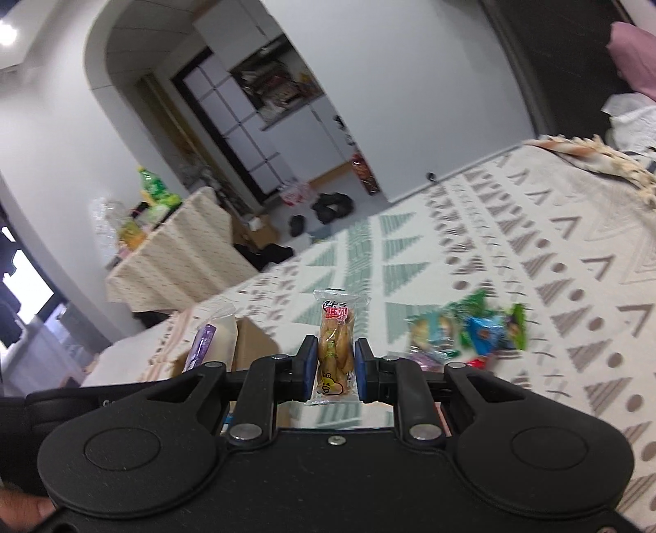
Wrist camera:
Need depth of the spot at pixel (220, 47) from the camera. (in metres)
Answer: 2.15 m
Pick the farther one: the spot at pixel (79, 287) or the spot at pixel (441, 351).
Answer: The spot at pixel (79, 287)
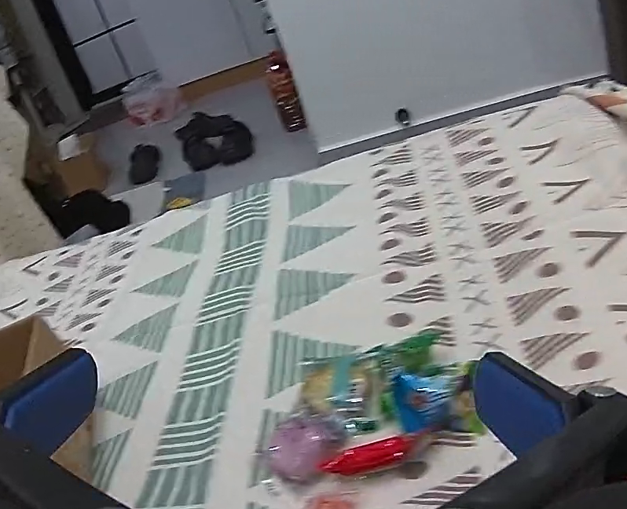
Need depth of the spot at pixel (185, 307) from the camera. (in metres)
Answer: 0.57 m
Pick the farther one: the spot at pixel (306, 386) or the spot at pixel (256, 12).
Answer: The spot at pixel (256, 12)
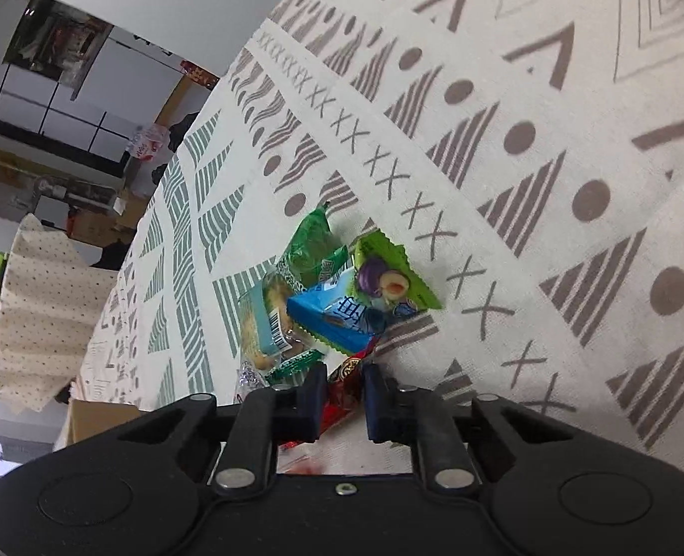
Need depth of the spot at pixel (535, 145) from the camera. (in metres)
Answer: 0.14 m
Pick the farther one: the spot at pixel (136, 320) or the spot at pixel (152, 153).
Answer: The spot at pixel (152, 153)
